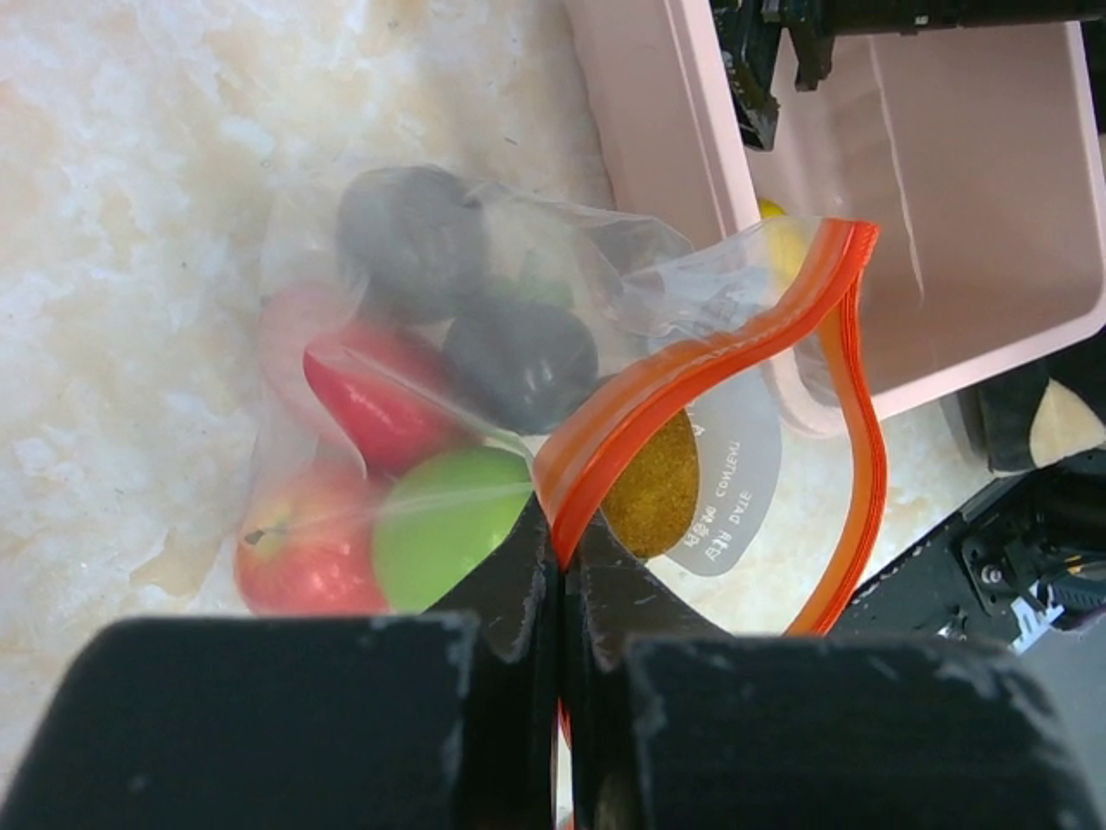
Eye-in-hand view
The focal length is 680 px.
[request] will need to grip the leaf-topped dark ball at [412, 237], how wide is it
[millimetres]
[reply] 76 mm
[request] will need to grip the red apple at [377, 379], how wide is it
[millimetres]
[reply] 59 mm
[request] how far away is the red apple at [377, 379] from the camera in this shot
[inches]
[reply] 12.5 in
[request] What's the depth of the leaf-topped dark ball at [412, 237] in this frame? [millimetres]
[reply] 353 mm
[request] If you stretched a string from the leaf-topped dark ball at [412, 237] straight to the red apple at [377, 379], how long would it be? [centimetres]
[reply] 8.4 cm
